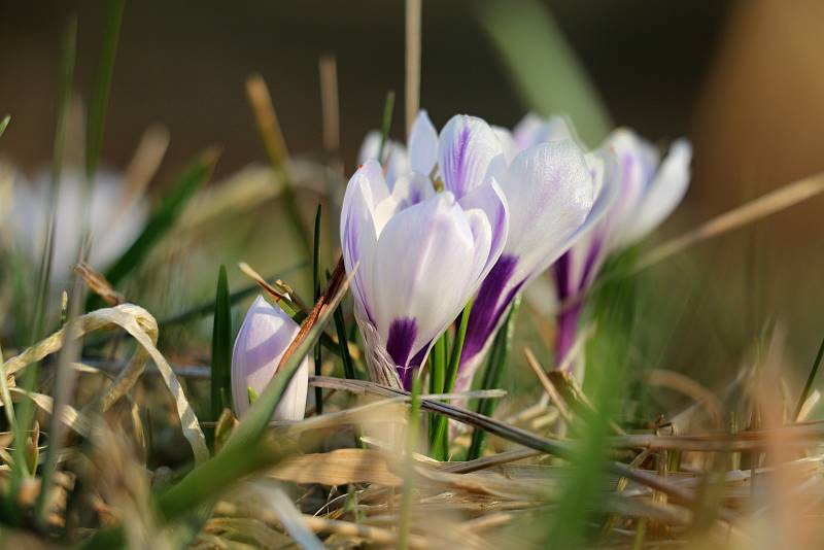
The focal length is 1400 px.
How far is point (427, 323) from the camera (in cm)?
29.3
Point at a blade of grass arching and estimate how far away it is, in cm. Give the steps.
Pixel: (47, 247)
Edge pixels: (14, 494), (72, 16)
Apparent size = sqrt((72 - 14)**2 + (494 - 16)**2) = 482 px
Real size ~ 11.7 cm
Depth = focal length * real size / apparent size = 1400 * 11.7 / 482 = 34.0 cm
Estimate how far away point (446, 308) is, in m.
0.290
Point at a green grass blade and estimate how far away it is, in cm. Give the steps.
Pixel: (244, 435)
Edge pixels: (170, 519), (345, 284)
Apparent size = sqrt((345 - 170)**2 + (519 - 284)**2) = 293 px
Real size ~ 5.3 cm
Depth = focal length * real size / apparent size = 1400 * 5.3 / 293 = 25.3 cm
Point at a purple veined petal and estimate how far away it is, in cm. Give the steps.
Pixel: (424, 268)
Edge pixels: (400, 365), (447, 192)
Apparent size = sqrt((447 - 400)**2 + (365 - 192)**2) = 179 px
Real size ~ 3.7 cm
Depth = focal length * real size / apparent size = 1400 * 3.7 / 179 = 28.9 cm
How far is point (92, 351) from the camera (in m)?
0.385
